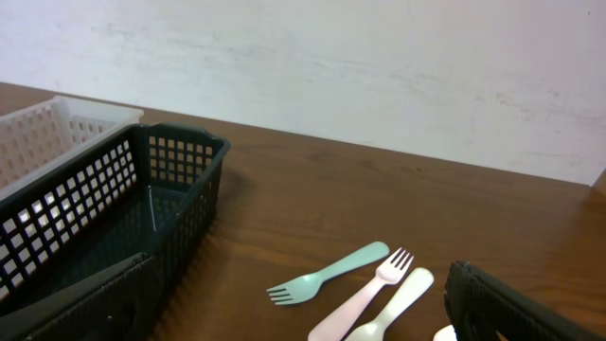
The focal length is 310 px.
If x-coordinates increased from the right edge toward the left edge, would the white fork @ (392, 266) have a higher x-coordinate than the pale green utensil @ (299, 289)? no
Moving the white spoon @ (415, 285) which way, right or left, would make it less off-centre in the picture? left
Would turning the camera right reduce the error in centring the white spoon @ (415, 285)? yes
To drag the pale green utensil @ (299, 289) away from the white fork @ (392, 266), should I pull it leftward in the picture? yes
